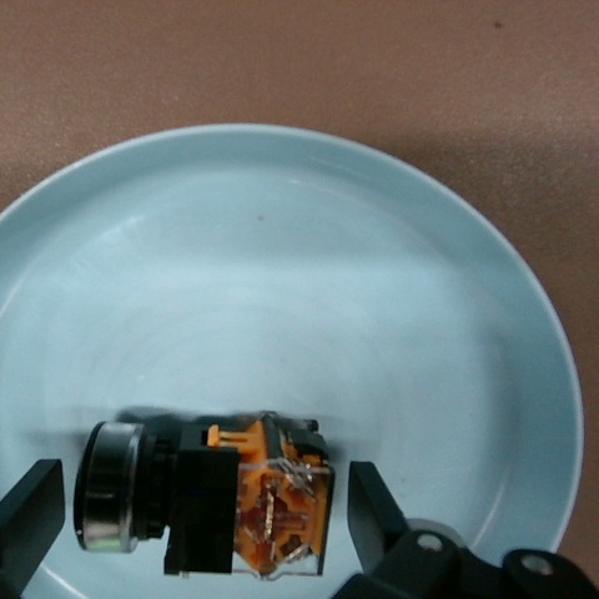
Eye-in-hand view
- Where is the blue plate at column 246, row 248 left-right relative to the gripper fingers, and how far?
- 13 millimeters to the right
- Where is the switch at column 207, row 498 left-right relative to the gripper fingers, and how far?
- 3 millimeters to the right
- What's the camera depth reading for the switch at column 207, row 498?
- 128 millimeters
